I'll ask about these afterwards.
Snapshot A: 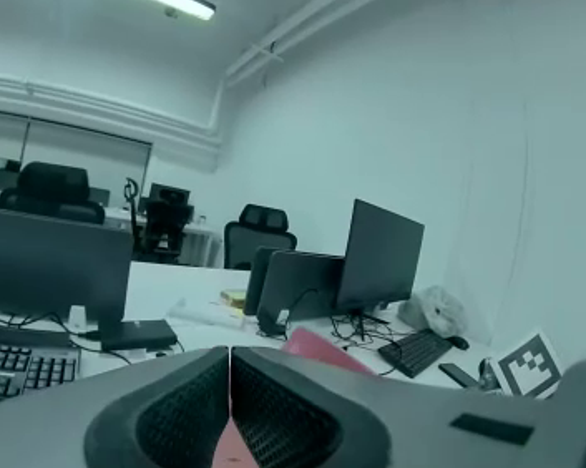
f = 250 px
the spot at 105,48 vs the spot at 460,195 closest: the spot at 460,195
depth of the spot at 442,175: 4.5 ft
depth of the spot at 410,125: 5.0 ft
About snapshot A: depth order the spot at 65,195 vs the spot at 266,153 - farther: the spot at 266,153
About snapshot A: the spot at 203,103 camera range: 10.3 ft
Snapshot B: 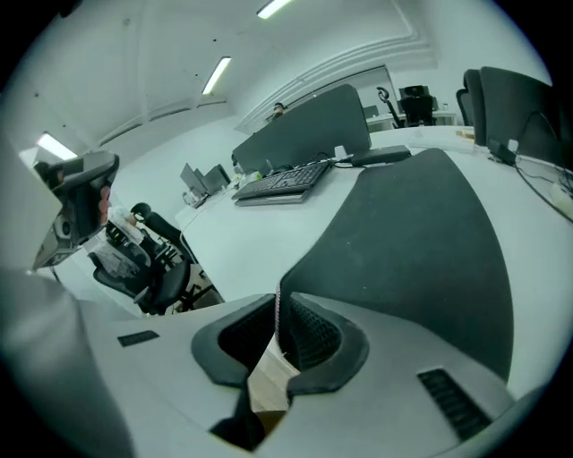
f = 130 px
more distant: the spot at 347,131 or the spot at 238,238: the spot at 347,131
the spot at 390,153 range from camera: 1.0 ft
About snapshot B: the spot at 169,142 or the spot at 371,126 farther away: the spot at 169,142
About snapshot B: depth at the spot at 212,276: 0.8 ft
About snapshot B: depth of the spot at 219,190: 4.5 ft
